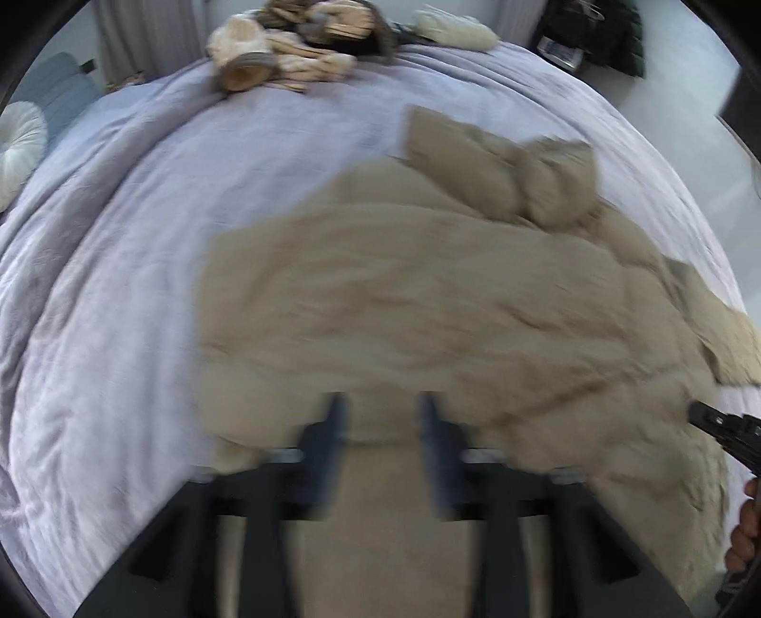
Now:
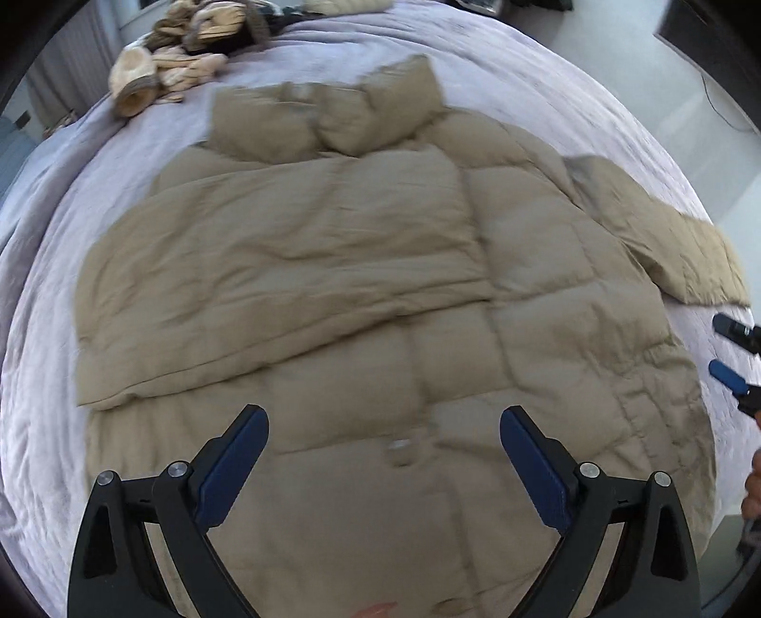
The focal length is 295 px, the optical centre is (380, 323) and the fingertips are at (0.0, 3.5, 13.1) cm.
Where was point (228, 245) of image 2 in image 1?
[486, 300]
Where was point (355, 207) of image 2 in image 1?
[566, 288]
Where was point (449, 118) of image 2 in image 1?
[604, 213]
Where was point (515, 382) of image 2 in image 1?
[645, 436]
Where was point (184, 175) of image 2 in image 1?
[402, 194]
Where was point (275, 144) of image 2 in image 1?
[489, 197]
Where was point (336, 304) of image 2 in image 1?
[564, 372]
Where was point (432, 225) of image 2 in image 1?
[613, 317]
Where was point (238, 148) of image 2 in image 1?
[453, 185]
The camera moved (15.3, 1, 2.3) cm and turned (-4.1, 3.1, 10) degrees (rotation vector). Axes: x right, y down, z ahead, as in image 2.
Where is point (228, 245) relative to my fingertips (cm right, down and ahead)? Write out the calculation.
In image 1: (486, 300)
Lens distortion: too large to triangulate
Estimated depth ≈ 16.7 cm
Right of the camera ≈ -9.8 cm
Down from the camera ≈ -5.1 cm
From the fingertips = (right, down, depth) − fingertips = (-9.8, -5.1, 16.7) − (0.0, 3.5, 13.1) = (-9.8, -8.6, 3.6) cm
If I closed now, would that point be between the fingertips? no
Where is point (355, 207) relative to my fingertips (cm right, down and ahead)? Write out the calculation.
In image 1: (566, 288)
Lens distortion: too large to triangulate
Estimated depth ≈ 18.5 cm
Right of the camera ≈ -1.7 cm
Down from the camera ≈ -7.7 cm
From the fingertips = (right, down, depth) − fingertips = (-1.7, -7.7, 18.5) − (0.0, 3.5, 13.1) = (-1.7, -11.2, 5.4) cm
If I closed now, would that point be between the fingertips? no
